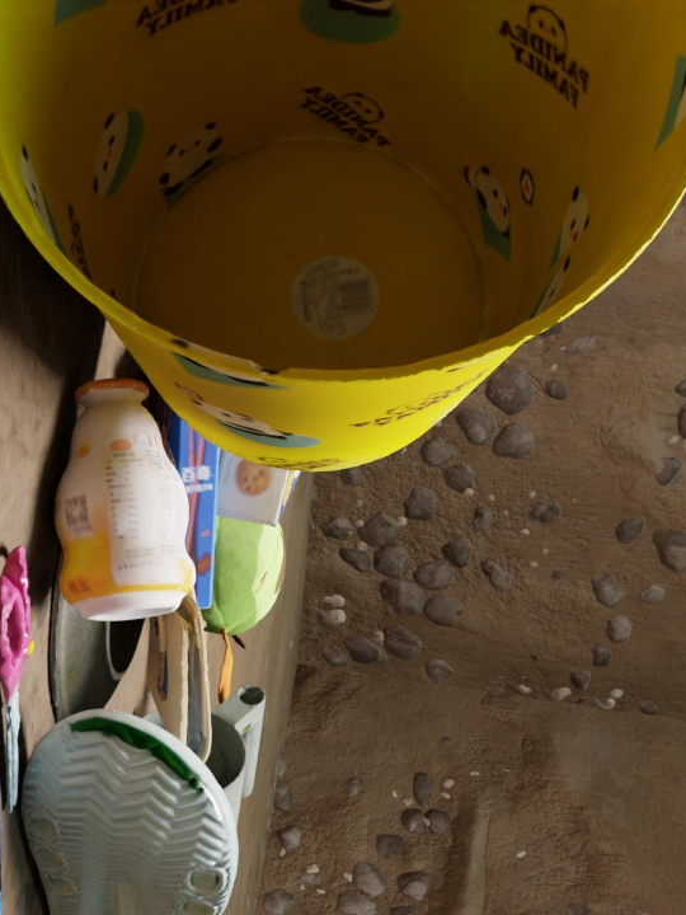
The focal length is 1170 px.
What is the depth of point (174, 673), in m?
0.623
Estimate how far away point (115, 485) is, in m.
0.508
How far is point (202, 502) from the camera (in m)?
0.681
